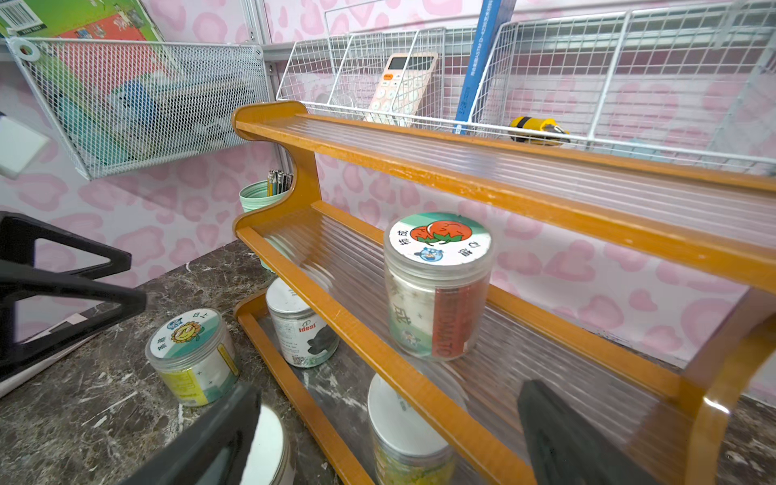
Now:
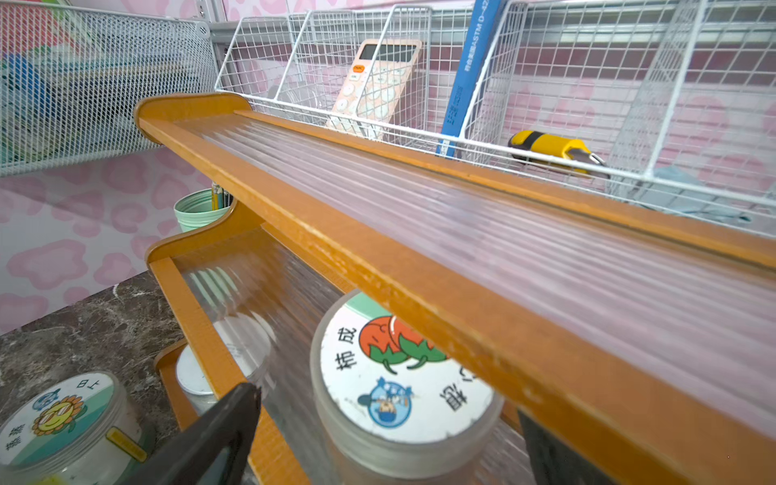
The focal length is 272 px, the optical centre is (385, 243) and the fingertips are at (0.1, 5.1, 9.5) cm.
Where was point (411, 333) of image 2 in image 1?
[440, 231]
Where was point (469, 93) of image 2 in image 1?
[474, 91]
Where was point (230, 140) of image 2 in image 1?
[309, 133]
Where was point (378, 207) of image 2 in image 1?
[419, 157]
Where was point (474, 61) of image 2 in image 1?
[477, 67]
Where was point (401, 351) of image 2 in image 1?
[434, 238]
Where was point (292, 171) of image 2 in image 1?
[358, 144]
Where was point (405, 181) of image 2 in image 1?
[434, 146]
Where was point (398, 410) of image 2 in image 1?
[436, 256]
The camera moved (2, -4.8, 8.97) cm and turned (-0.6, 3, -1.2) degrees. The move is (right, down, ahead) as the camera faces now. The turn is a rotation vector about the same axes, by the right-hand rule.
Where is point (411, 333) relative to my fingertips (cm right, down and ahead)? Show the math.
Match in image 1: (440, 231)
Lens distortion: small, but non-square pixels can throw off triangulation
Depth by eye ≈ 12.3 cm
Right of the camera ≈ 1.2 cm
Down from the camera ≈ 3.8 cm
From the fingertips = (right, down, depth) - fingertips = (1.2, 3.8, 12.3) - (0.1, 5.1, 9.5) = (1.1, -1.3, 2.8) cm
Between the fingers? no
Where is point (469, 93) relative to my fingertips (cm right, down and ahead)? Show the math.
Match in image 1: (474, 91)
Lens distortion: small
Without the rotation = (474, 91) rotated by (0.6, -3, 1.2) degrees = (462, 91)
Shift in x = 462 - 469 = -7 px, too small to triangulate
Depth by eye ≈ 20.9 cm
Right of the camera ≈ 6.5 cm
Down from the camera ≈ -10.8 cm
From the fingertips = (right, down, depth) - fingertips = (6.5, -10.8, 20.9) - (0.1, 5.1, 9.5) = (6.4, -15.9, 11.4) cm
Between the fingers? no
